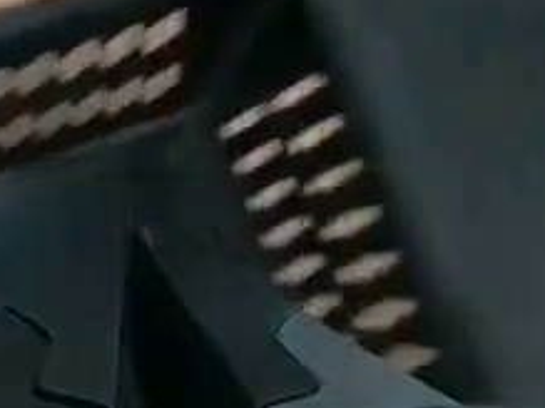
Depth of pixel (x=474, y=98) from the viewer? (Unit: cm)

22.9 centimetres

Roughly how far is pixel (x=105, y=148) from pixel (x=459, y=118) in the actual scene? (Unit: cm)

9.5 centimetres

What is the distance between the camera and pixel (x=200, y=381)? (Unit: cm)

7.7 centimetres

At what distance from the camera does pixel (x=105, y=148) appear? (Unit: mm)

183 millimetres

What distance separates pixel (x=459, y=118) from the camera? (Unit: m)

0.227 metres

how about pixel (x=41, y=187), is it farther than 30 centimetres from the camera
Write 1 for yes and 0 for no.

0

